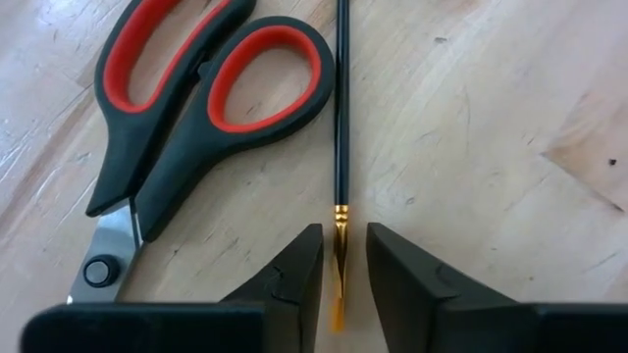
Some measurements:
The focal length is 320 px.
1. Forward gap along the tool axis between gripper tips and the thin dark brush at (341, 117) in millimeters?
approximately 13 mm
2. How far above or below the gripper's pointing line is the thin dark brush at (341, 117) in the wrist camera image in millimeters?
38 mm up
